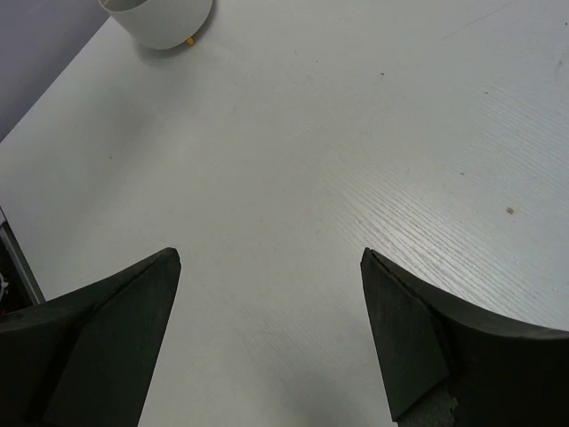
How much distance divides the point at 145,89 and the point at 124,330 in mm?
534

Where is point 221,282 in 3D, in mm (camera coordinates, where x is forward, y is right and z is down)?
(410, -74, 75)

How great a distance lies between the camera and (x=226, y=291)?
1.327ft

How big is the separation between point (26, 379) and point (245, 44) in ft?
1.70

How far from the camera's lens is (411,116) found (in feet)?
1.26

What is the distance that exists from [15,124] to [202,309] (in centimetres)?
57.3

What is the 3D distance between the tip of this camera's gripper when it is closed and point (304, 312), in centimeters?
23.4

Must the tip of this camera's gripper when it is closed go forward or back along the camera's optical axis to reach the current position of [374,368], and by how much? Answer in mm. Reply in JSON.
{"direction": "forward", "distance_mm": 180}

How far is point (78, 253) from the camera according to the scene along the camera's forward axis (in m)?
0.50

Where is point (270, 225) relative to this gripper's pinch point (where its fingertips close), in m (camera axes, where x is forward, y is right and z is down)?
(0.258, -0.010, -0.009)

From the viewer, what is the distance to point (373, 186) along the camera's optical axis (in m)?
0.38

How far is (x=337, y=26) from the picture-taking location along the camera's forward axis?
0.45m

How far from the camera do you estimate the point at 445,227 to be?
1.119 feet

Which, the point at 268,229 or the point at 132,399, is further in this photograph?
the point at 268,229

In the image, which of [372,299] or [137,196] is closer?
[372,299]

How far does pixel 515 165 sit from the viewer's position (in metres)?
0.33

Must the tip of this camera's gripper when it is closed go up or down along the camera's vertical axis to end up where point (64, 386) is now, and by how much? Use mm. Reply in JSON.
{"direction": "down", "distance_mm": 19}

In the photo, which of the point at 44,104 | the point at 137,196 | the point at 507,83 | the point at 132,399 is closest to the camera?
the point at 132,399

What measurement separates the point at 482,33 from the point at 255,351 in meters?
0.43

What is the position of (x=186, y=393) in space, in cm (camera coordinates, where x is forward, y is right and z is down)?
(38.8, -11.1, 19.6)

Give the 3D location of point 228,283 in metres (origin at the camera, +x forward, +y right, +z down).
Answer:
(0.407, -0.066, 0.075)

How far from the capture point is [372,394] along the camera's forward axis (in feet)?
1.06

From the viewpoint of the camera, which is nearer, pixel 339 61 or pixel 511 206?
pixel 511 206

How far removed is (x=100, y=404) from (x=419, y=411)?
8.1 cm

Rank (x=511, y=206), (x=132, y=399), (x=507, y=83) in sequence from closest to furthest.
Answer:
(x=132, y=399) → (x=511, y=206) → (x=507, y=83)

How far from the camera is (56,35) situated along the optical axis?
62.2 cm

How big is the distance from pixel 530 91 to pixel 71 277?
0.61 m
